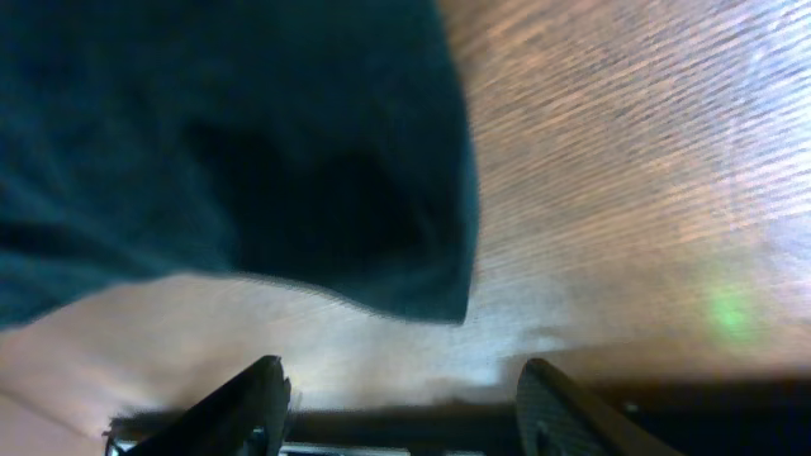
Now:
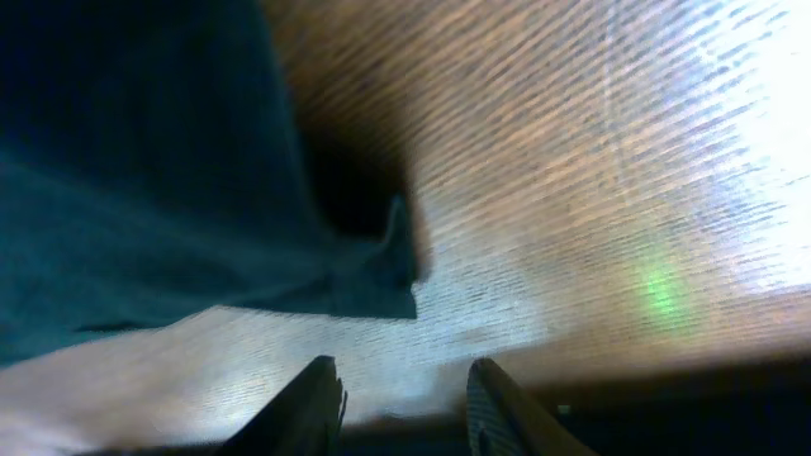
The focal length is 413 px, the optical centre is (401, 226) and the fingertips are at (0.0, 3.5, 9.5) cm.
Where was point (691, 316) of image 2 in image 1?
[761, 330]
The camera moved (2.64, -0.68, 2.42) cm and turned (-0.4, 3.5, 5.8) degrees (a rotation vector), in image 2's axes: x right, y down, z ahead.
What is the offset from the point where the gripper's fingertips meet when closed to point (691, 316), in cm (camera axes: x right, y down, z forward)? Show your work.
Same point in image 1: (761, 330)
Lens distortion: small
Without the rotation = (761, 330) rotated by (0.4, -3.5, -5.8) degrees = (726, 288)
Shift in x = 726 - 691 = 35 px
Pixels from centre = 726 - 401 = 325 px
Depth = (focal length * move right - pixels from centre * move ahead) / shift = (413 * 2.64 - 325 * 2.42) / 35 = (1090.32 - 786.5) / 35 = 303.82 / 35 = 8.7 cm
Right of the camera = (x - centre x) * depth / focal length = (691 - 401) * 8.7 / 413 = 6.1 cm
Down from the camera = (y - centre y) * depth / focal length = (316 - 226) * 8.7 / 413 = 1.9 cm
From the fingertips = (right, down, depth) - fingertips = (6.1, 1.9, 8.7) - (0.0, 3.5, 9.5) = (6.1, -1.6, -0.8) cm
Would the fingertips close on that exact spot? no
